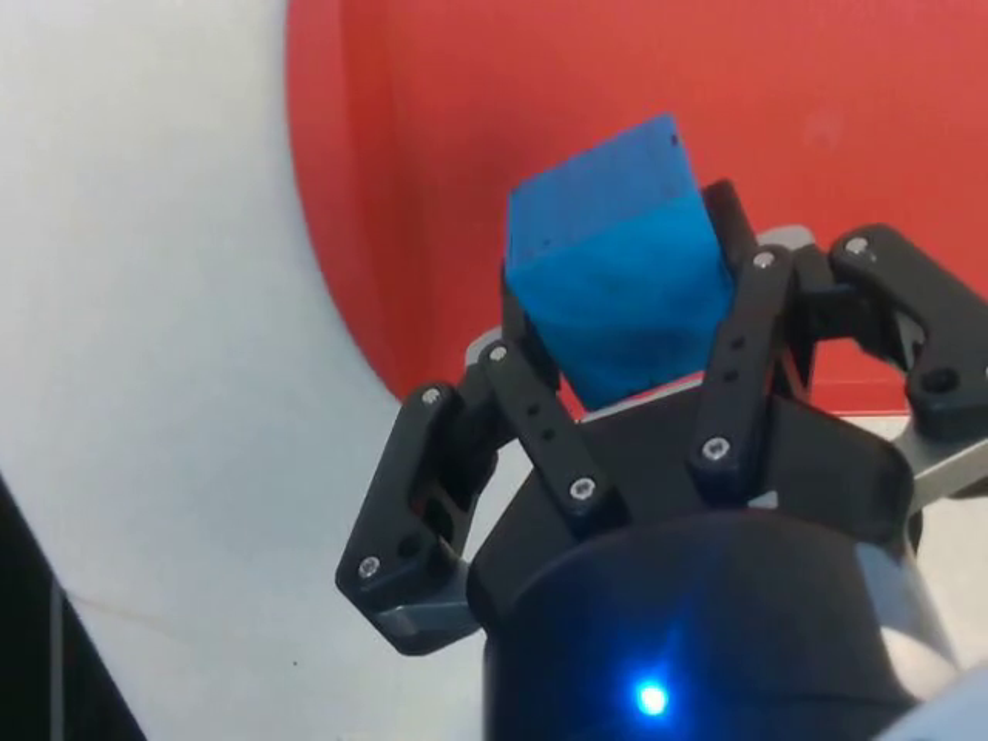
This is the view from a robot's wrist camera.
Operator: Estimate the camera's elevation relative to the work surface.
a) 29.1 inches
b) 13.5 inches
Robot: b
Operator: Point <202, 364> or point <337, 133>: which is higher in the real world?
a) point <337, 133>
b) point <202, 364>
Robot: a
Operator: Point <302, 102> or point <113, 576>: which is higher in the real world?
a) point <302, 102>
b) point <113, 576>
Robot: a
